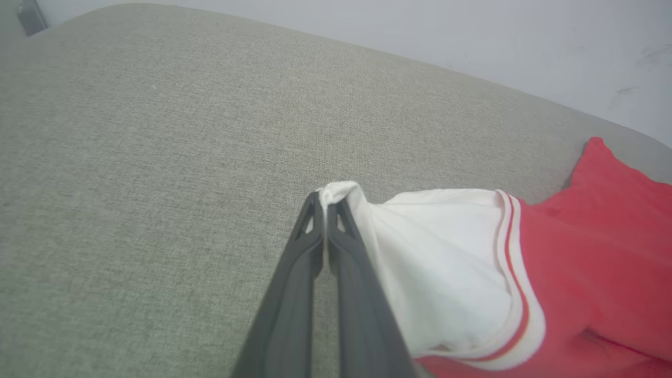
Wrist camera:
pixel (411,105) distance from viewpoint: 0.283 metres
pixel (147,254) distance from viewpoint: 0.132 metres
pixel (75,323) distance from viewpoint: 0.109 metres
pixel (71,303) distance from viewpoint: 0.112 metres
pixel (541,195) distance from viewpoint: 0.230 metres
pixel (485,109) distance from viewpoint: 0.318 metres
camera range to pixel (366,170): 0.202 metres
